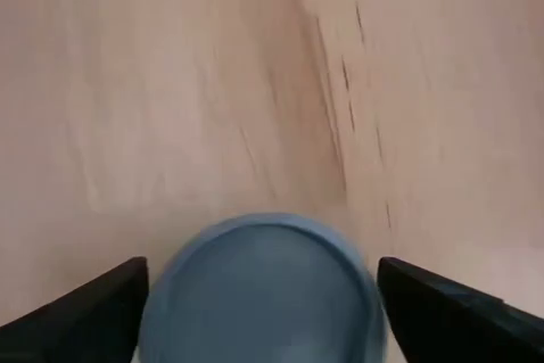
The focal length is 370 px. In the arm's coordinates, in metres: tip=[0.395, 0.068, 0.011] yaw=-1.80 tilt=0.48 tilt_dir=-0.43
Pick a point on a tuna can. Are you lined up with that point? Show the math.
Tuna can: pixel (263, 307)
Spot straight below the gripper: (268, 270)
Gap right in the image ≈ -0.003 m
Gap up in the image ≈ -0.010 m
Image right, in the arm's axes = (cos(yaw), sin(yaw)) = (cos(-1.80), sin(-1.80)) = (-0.227, -0.974)
Image up, in the arm's axes = (-sin(yaw), cos(yaw)) = (0.974, -0.227)
Move = gap right × image right + gap up × image up = -0.003 × (-0.227, -0.974) + (-0.010) × (0.974, -0.227) = (-0.009, 0.005) m
Target = tip + move = (0.395, 0.068) + (-0.009, 0.005) = (0.386, 0.073) m
Distance to move = √((-0.009)² + 0.005²) = 0.010 m
Lined up (within 0.02 m)? 0.010 < 0.02, so yes
